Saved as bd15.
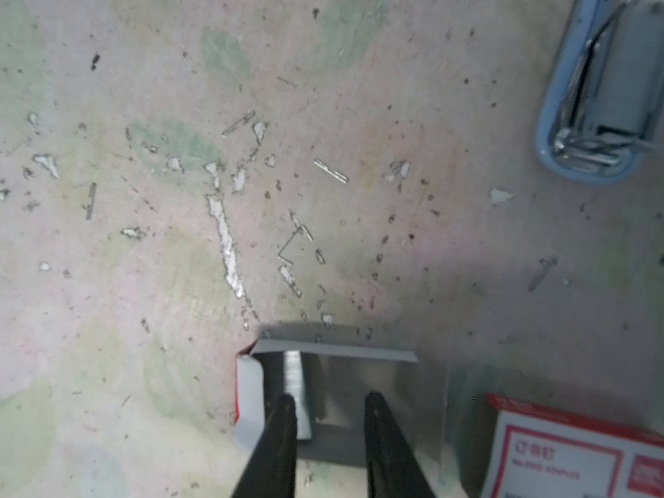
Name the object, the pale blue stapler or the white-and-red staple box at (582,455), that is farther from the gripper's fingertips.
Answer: The pale blue stapler.
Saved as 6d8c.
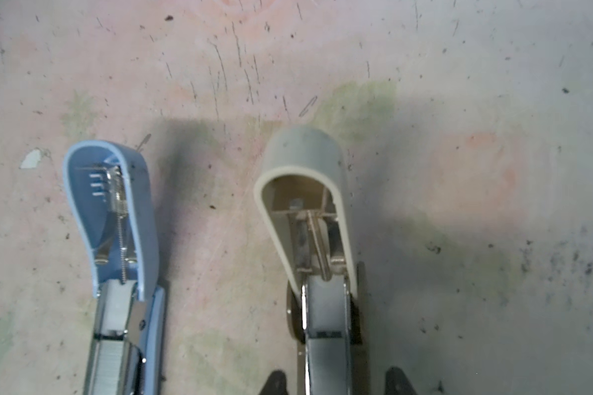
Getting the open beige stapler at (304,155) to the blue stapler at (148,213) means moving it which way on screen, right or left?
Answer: Left.
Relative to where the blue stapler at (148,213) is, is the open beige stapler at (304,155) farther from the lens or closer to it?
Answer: Closer.
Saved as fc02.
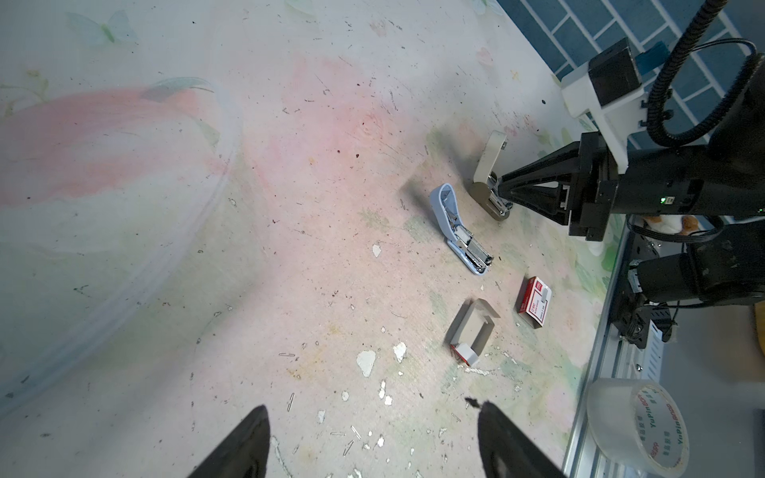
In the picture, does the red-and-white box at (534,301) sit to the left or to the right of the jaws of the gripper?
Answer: Right.
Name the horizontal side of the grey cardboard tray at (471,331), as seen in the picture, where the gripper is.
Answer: Left.
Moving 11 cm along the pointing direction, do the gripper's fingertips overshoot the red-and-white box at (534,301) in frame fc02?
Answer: No.
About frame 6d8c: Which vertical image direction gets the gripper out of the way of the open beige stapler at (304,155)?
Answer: Down.
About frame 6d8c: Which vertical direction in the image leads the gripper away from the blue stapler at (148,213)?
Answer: Down.
